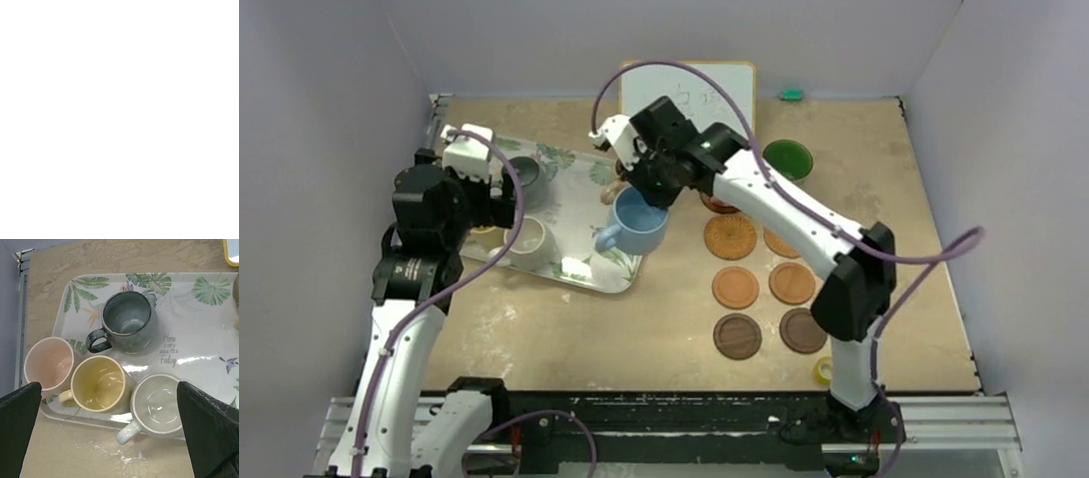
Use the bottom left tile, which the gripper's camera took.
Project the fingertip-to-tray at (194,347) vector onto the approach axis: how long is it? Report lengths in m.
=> Around 0.192 m.
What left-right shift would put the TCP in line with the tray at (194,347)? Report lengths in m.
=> Right by 0.140 m.
